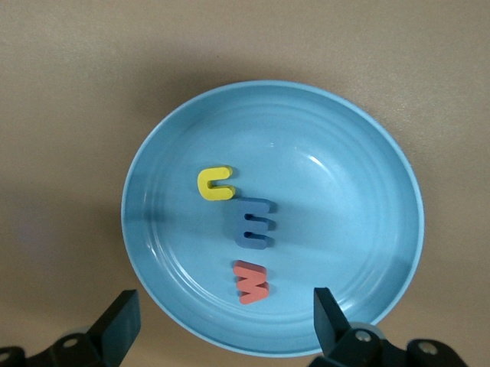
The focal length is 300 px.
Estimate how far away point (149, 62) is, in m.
0.197
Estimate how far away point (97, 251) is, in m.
0.246
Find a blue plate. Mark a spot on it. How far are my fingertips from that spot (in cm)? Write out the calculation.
Where the fingertips would meet: at (227, 292), depth ≈ 16.4 cm
Blue plate: at (344, 191), depth ≈ 20.0 cm
Ahead = object depth - fingertip depth = 20.0 - 16.4 = 3.6 cm
Right of the fingertips ≈ 7.7 cm
Down from the fingertips ≈ -5.5 cm
Distance = √(ahead² + right² + down²) = √(3.6² + 7.7² + (-5.5)²) = 10.1 cm
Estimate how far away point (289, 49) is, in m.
0.183
